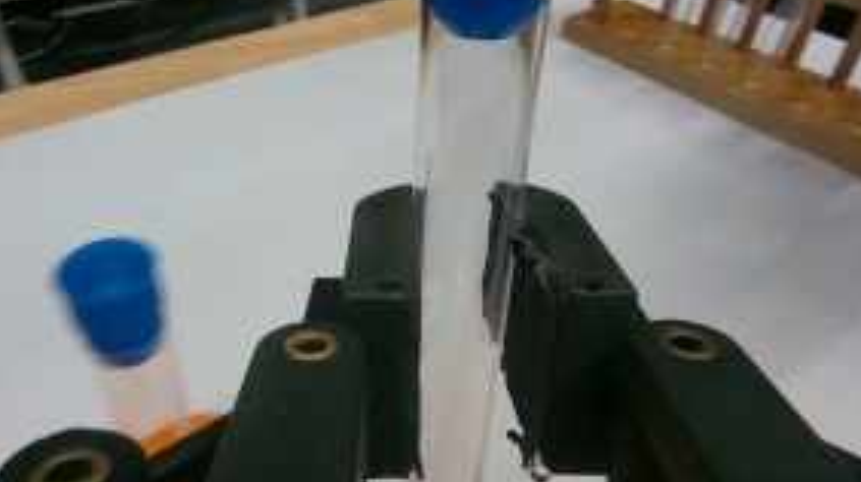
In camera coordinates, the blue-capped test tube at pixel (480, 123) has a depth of 69 millimeters.
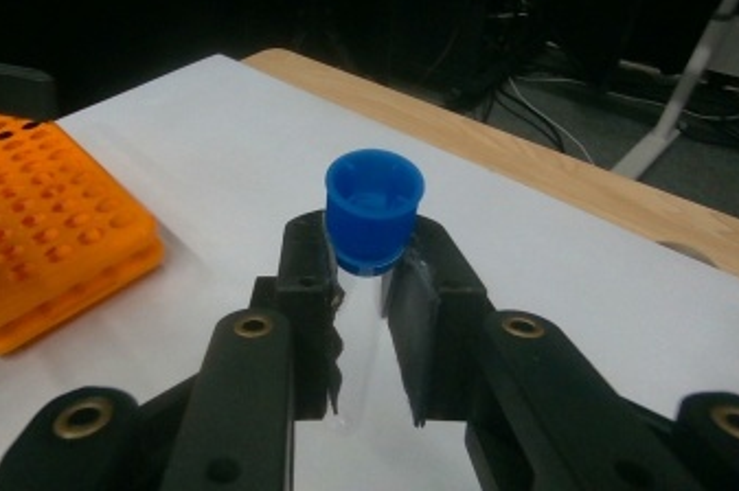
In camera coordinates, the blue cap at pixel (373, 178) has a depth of 79 millimeters.
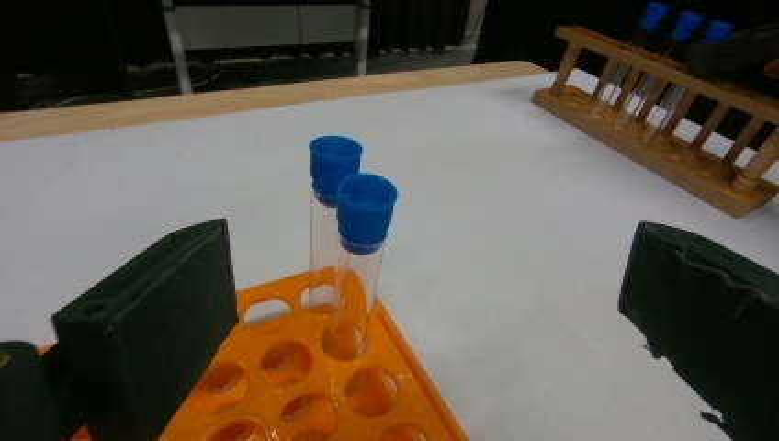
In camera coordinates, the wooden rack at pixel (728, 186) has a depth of 346 millimeters.
